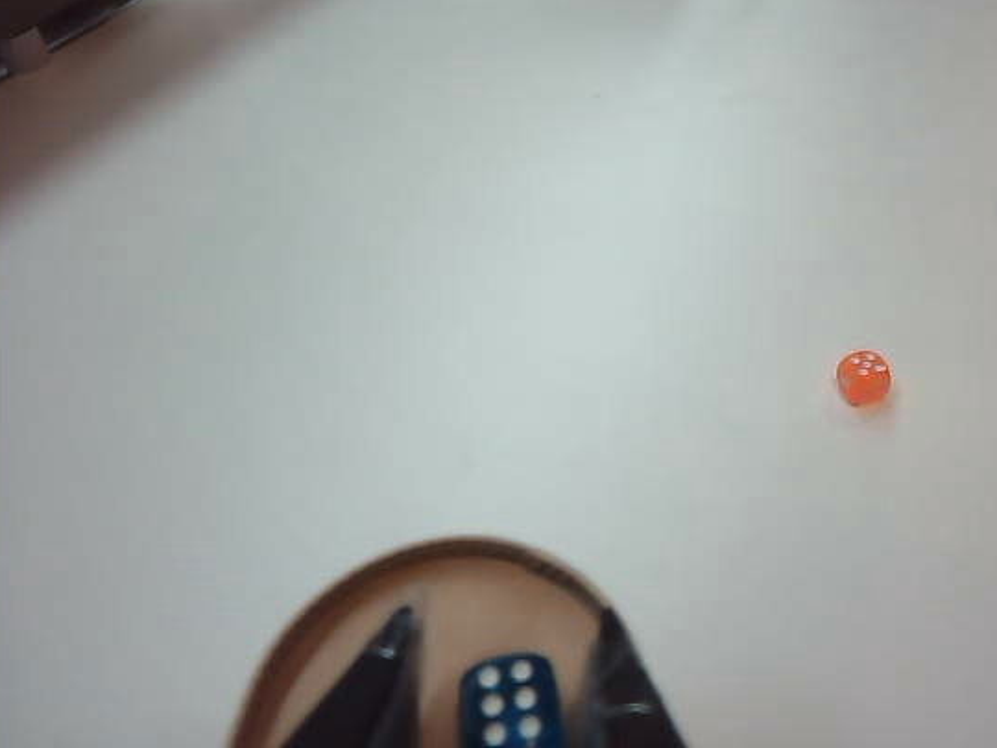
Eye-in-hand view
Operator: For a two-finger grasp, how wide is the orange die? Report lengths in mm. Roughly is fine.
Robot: 15 mm.
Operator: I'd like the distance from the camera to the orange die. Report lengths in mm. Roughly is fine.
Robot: 251 mm.
